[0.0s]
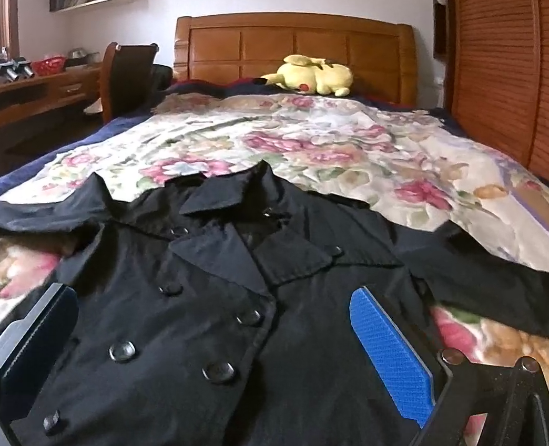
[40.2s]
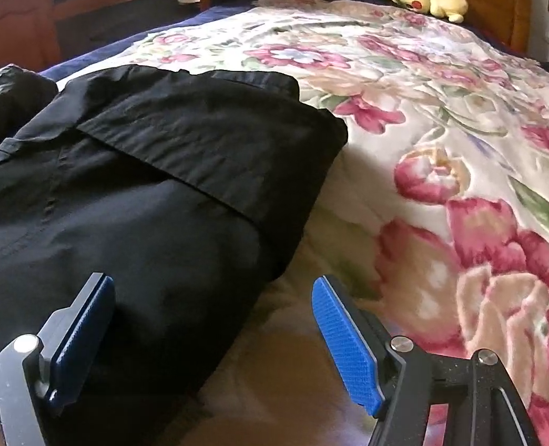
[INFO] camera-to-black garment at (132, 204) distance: 148 millimetres
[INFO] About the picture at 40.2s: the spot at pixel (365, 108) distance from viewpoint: 422 millimetres
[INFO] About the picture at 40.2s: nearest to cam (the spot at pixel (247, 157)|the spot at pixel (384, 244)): the spot at pixel (247, 157)
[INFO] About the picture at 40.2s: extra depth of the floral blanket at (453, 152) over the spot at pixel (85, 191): 204 millimetres
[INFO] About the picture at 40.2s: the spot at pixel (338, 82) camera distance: 481 millimetres
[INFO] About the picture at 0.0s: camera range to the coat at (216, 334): 282 millimetres
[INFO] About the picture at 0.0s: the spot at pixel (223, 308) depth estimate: 320 millimetres
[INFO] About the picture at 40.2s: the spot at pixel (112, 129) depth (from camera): 172 millimetres
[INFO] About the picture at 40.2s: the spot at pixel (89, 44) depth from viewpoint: 1114 millimetres
